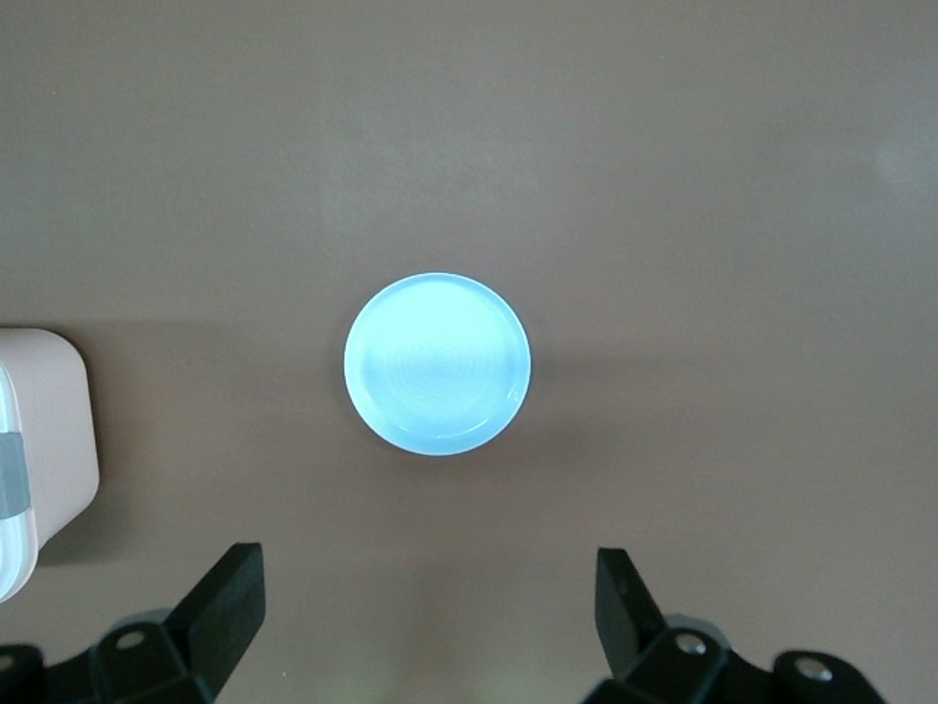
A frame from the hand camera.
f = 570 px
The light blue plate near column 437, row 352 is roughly 184 mm across.
